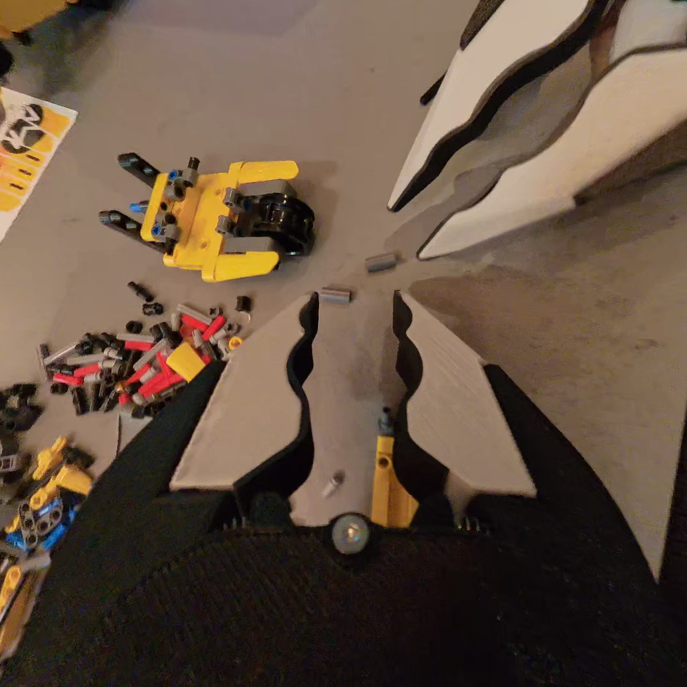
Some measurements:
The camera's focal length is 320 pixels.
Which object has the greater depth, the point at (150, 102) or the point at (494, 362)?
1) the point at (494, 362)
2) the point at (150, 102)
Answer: 2
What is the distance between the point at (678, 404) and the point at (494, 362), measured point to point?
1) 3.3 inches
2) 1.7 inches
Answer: 1
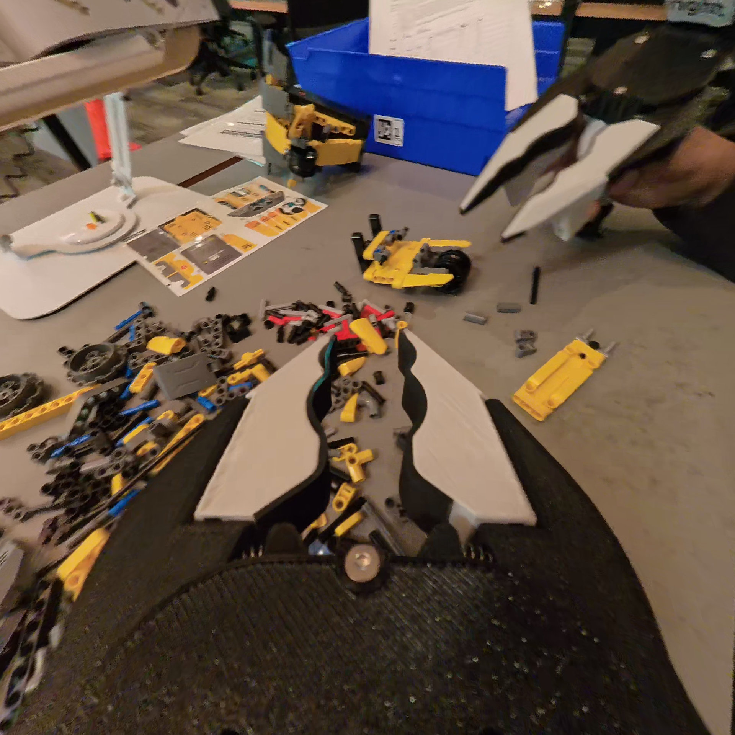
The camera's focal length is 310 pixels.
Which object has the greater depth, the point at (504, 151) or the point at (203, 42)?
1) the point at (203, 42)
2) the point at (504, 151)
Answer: 1
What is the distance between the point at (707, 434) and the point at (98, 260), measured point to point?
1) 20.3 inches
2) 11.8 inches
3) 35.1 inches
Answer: 1
